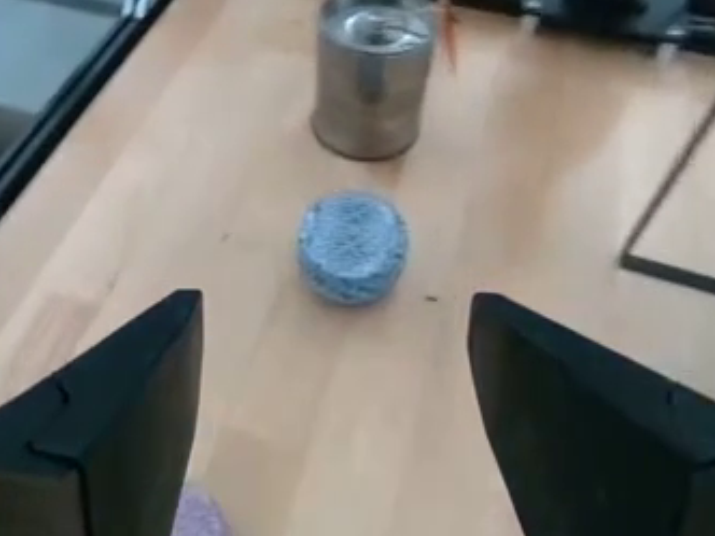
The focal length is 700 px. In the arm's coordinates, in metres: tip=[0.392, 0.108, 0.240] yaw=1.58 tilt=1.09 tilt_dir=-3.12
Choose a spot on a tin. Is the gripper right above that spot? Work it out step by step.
Tin: pixel (373, 74)
Spot straight below the gripper: below the image
Offset right in the image ≈ 0.044 m
Offset up in the image ≈ 0.284 m
Image right, in the arm's axes = (cos(yaw), sin(yaw)) = (cos(1.58), sin(1.58)) = (-0.009, 1.000)
Image up, in the arm's axes = (-sin(yaw), cos(yaw)) = (-1.000, -0.009)
Move = offset right · image right + offset up · image up = 0.044 · (-0.009, 1.000) + 0.284 · (-1.000, -0.009) = (-0.284, 0.041) m
New position = tip + move = (0.392, 0.108) + (-0.284, 0.041) = (0.108, 0.149) m
Length of the move = √((-0.284)² + 0.041²) = 0.287 m
Lined up (within 0.02 m)? 0.287 ≥ 0.02, so no
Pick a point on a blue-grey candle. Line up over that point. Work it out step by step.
Blue-grey candle: pixel (352, 246)
Spot straight below the gripper: below the image
Offset right in the image ≈ 0.026 m
Offset up in the image ≈ 0.178 m
Image right, in the arm's axes = (cos(yaw), sin(yaw)) = (cos(1.58), sin(1.58)) = (-0.009, 1.000)
Image up, in the arm's axes = (-sin(yaw), cos(yaw)) = (-1.000, -0.009)
Move = offset right · image right + offset up · image up = 0.026 · (-0.009, 1.000) + 0.178 · (-1.000, -0.009) = (-0.178, 0.024) m
New position = tip + move = (0.392, 0.108) + (-0.178, 0.024) = (0.214, 0.132) m
Length of the move = √((-0.178)² + 0.024²) = 0.180 m
Lined up already (within 0.02 m)? 0.180 ≥ 0.02, so no
